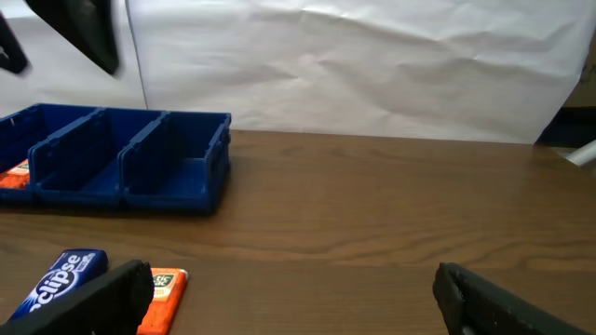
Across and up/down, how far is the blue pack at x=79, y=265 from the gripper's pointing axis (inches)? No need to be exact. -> The alignment correction needed for the blue pack at x=79, y=265 in the gripper's own frame is 8 inches to the left and 5 inches down.
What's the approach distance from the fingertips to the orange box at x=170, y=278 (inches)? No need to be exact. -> Along the tool axis, the orange box at x=170, y=278 sits beyond the tool tip by 5 inches.
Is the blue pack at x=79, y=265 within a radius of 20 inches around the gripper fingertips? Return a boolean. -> True
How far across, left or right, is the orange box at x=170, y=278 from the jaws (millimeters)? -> The side-to-side move that centers the gripper on the orange box at x=170, y=278 is 116 millimeters to the left.
